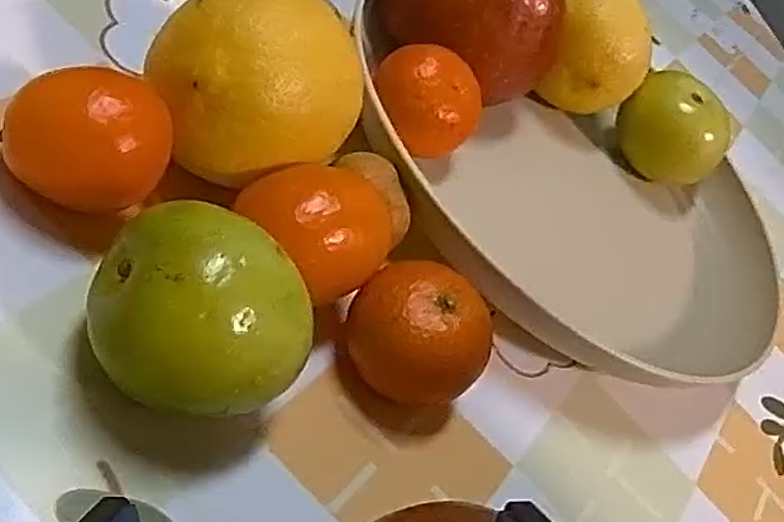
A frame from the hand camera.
how wide is the green apple @ [195, 306], more than 3 cm? -> Yes
Checking: how far is the yellow fruit @ [252, 67] from my camera right now (centimetres)? Digits only. -> 22.4
Camera distance of the green apple @ [195, 306] (centimetres)? Digits only. -> 18.3
